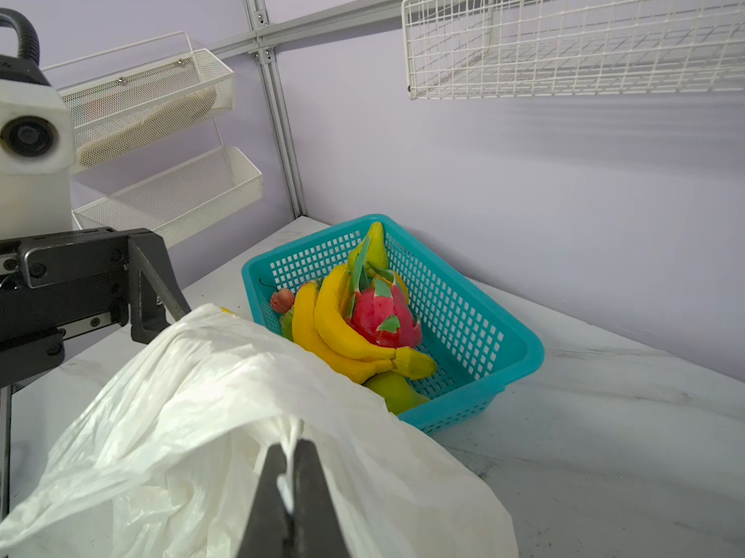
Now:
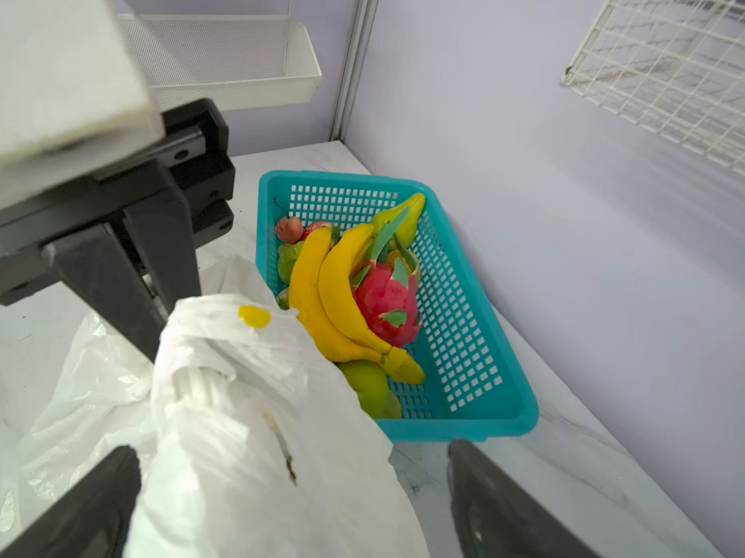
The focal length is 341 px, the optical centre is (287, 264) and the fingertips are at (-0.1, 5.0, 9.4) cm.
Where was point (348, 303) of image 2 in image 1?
[344, 331]
